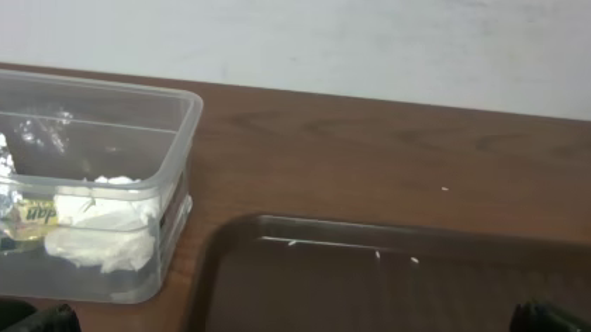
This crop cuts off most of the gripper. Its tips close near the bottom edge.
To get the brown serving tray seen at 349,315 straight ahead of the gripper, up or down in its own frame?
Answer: Down
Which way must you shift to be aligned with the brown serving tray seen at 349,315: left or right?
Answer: Right
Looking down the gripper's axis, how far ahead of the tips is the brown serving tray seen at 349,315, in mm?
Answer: 158 millimetres
